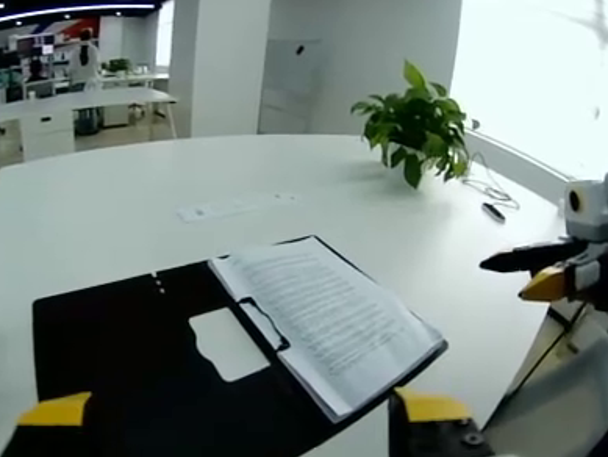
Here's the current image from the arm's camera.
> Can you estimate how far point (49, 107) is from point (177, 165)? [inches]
about 73.9 inches
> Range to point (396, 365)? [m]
about 0.361 meters
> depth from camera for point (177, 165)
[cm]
about 87.2 centimeters
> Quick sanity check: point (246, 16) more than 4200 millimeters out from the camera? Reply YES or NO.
NO
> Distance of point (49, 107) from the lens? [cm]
about 176.9 centimeters
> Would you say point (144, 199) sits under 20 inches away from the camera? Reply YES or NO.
NO
